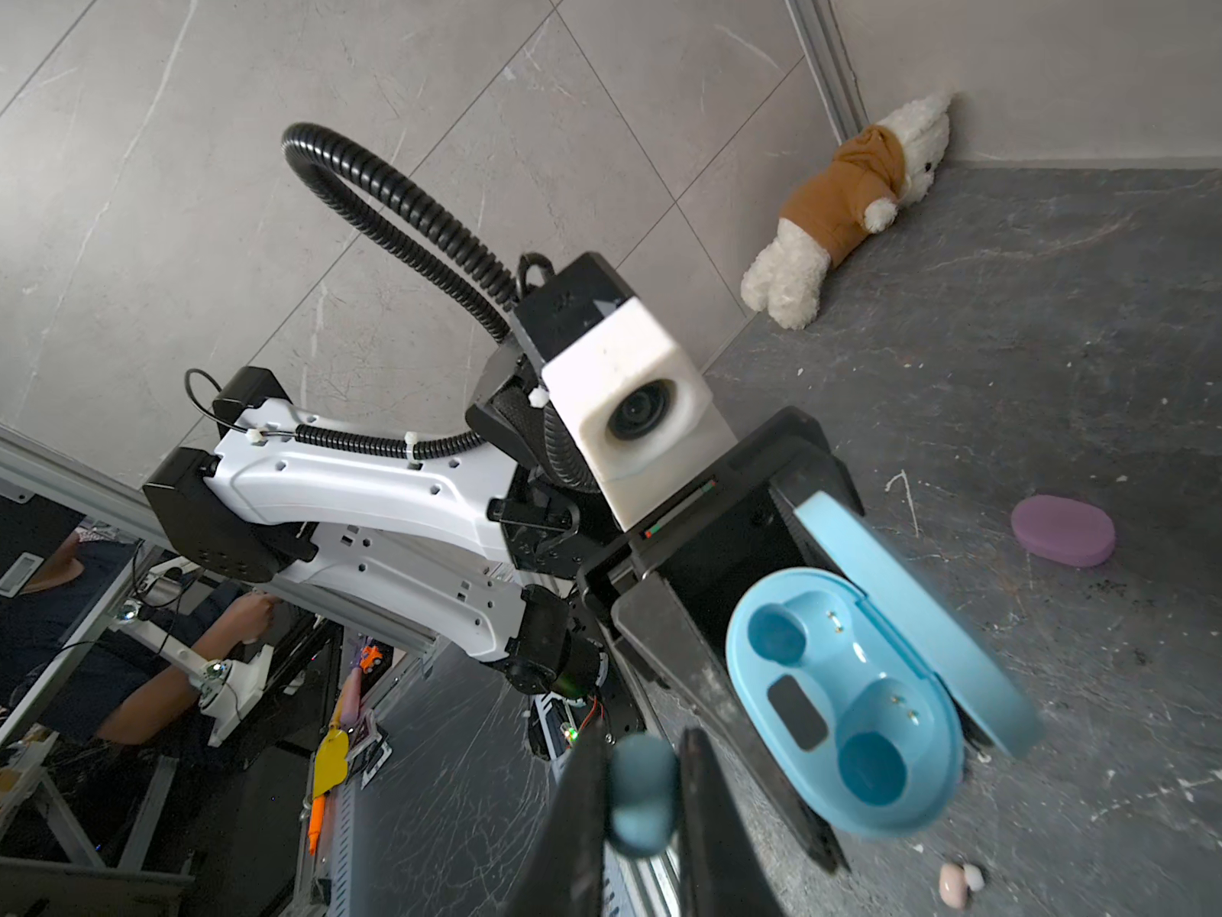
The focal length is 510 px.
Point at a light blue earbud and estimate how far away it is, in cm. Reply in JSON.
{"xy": [642, 795], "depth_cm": 8.2}
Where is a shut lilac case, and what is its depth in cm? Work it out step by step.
Pixel: (1063, 529)
Endpoints: (1054, 561), (1072, 499)
Span in pixels = √((1072 - 1054)² + (561 - 499)²) = 65 px
Physical span ≈ 4.6 cm
Distance from the camera = focal length × physical span / span in pixels = 510 × 4.6 / 65 = 36.1 cm
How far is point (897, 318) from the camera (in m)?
0.60
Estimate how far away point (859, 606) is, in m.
0.12
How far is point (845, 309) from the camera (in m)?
0.66
